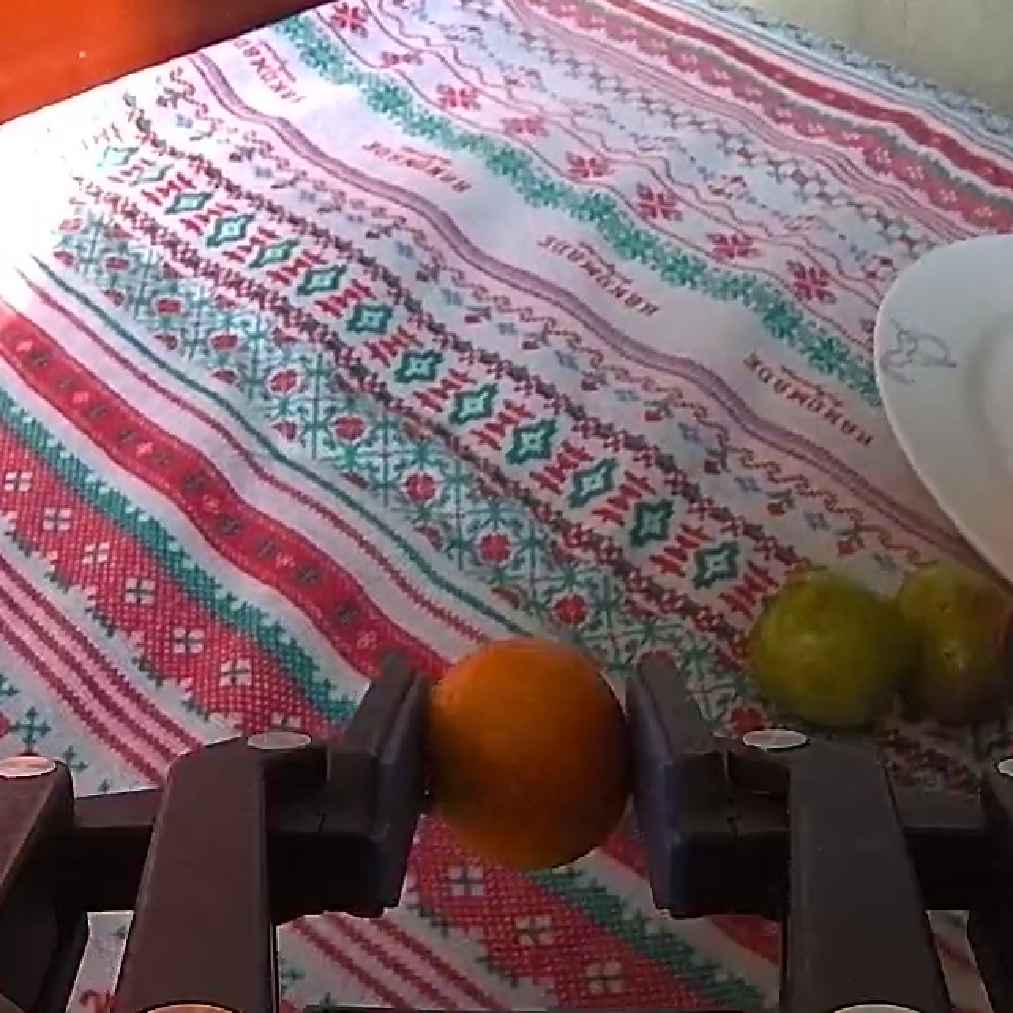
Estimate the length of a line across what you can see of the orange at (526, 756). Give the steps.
Real span ≈ 2.7 cm
Edges: (526, 639), (526, 868)
Span in the image = 868 - 639 = 229 px
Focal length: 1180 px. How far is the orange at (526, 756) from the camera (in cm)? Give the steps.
Depth = focal length * real span / span in the image = 1180 * 2.7 / 229 = 13.9 cm
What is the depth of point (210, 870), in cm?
7.9
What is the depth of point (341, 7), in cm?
40.8
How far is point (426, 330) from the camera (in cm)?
29.7
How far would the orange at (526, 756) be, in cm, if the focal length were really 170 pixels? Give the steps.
Depth = focal length * real span / span in the image = 170 * 2.7 / 229 = 2.0 cm
